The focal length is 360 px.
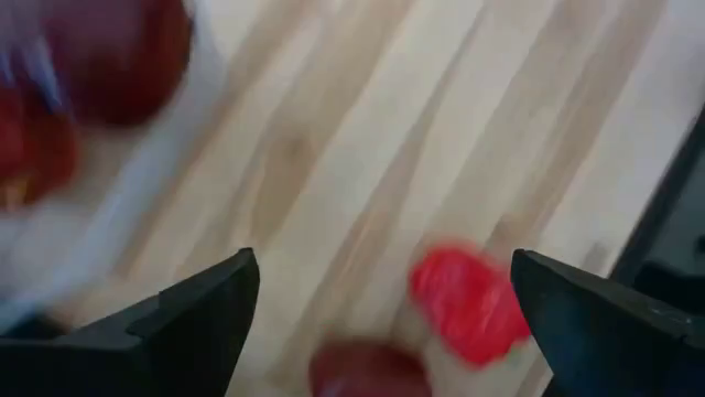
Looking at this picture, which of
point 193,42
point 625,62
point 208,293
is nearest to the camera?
point 208,293

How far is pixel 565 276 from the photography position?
0.276 ft

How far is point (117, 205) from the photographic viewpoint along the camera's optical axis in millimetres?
241

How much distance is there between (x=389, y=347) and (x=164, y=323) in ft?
0.70

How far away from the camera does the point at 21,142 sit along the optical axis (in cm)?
18.7

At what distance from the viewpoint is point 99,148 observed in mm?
239

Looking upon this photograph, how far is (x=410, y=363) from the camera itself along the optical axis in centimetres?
23.9

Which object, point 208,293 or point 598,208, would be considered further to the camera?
point 598,208

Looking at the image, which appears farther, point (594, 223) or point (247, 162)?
point (594, 223)

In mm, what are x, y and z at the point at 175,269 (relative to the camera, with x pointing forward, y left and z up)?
(247, 125, -47)

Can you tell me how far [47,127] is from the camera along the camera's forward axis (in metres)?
0.20

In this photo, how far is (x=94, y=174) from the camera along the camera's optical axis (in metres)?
0.24

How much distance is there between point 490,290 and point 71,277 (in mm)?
274

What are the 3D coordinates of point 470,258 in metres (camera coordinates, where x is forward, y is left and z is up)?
(0.215, -0.070, -0.034)

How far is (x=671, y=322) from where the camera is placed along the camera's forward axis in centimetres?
6.2

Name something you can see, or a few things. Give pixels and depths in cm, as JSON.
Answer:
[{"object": "red pepper", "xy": [468, 303], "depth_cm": 20.5}, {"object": "maroon pepper", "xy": [369, 373], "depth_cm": 21.9}]

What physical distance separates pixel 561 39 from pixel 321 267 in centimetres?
24.6

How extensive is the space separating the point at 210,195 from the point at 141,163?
5.1cm
